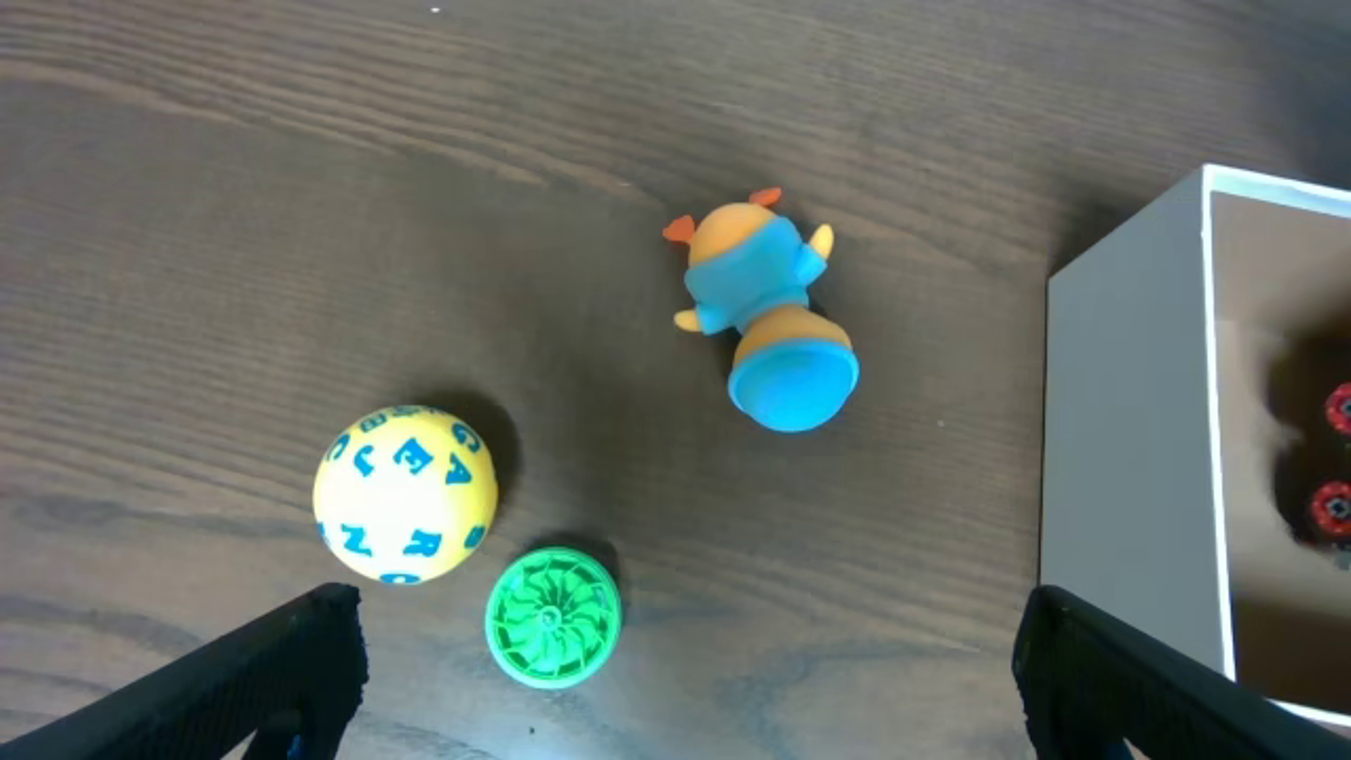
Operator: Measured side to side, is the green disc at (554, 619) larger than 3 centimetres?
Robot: yes
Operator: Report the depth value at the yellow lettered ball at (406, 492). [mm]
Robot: Relative to the camera, the yellow lettered ball at (406, 492) sits at a depth of 234 millimetres.
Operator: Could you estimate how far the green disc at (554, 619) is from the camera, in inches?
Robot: The green disc at (554, 619) is at a depth of 10.2 inches.
